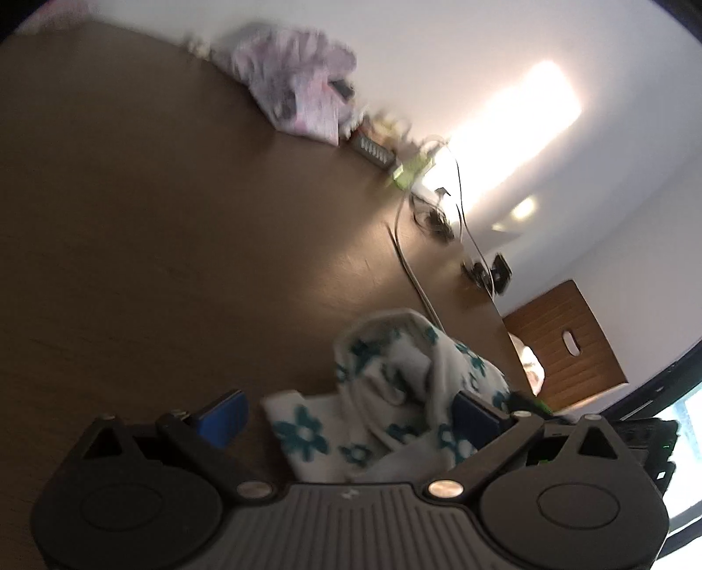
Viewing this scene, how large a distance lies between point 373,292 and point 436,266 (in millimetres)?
217

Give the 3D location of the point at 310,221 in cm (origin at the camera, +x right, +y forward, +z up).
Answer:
(-4.1, 31.4, 9.5)

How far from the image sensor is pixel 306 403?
17.8 centimetres

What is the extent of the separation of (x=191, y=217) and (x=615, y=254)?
1.418 m

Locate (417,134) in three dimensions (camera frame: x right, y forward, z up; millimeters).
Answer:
(159, 688, 440)

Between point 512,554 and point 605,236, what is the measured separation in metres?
1.464

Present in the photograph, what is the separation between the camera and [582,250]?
1.073 meters

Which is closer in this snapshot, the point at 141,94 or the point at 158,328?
the point at 158,328

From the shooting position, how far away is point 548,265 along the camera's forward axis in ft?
3.688

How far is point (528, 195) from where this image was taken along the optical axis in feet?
2.793

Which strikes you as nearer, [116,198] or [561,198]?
[116,198]

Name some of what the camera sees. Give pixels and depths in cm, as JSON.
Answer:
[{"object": "dark wooden table", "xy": [154, 219], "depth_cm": 18.3}, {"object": "pink patterned garment", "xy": [299, 92], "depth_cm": 38.7}]

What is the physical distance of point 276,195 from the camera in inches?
11.87

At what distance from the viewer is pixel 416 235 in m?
0.515

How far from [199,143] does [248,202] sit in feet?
0.312

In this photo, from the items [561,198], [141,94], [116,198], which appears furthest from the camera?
[561,198]

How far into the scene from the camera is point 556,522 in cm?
4.2

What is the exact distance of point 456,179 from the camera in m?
0.800
